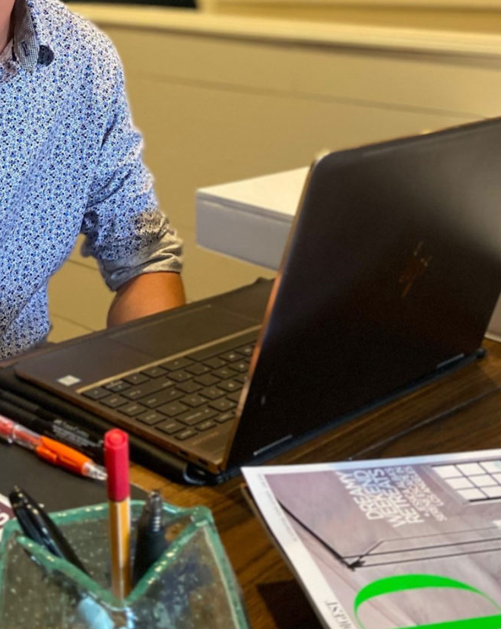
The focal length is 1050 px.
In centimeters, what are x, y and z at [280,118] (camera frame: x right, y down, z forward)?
(6, -42, 221)

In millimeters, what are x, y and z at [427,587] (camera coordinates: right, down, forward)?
(90, 139, 558)

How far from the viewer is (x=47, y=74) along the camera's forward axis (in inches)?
48.6

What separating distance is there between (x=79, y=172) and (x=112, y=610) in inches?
35.3

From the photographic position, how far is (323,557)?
58 cm

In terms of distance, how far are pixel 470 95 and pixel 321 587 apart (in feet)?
4.71

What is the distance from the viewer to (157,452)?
0.76 meters

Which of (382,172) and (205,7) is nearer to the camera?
(382,172)

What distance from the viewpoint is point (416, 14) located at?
3.18 meters

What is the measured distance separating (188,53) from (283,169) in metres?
0.36

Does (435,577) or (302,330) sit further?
(302,330)

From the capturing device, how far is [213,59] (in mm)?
2300

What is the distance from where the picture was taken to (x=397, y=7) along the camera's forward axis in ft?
10.5

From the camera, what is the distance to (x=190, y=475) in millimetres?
744

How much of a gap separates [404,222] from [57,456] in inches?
11.5

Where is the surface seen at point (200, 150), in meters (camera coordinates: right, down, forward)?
(-0.12, -0.38, 2.42)

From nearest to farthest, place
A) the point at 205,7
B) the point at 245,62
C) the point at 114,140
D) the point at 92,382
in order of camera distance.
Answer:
the point at 92,382 → the point at 114,140 → the point at 245,62 → the point at 205,7

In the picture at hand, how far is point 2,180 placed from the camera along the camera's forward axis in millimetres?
1185

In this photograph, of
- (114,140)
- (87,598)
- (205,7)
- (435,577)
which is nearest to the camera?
(87,598)

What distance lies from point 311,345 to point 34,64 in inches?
25.8

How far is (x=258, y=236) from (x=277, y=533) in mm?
624

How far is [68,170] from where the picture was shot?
1.28 m

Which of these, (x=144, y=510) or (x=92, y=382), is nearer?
(x=144, y=510)
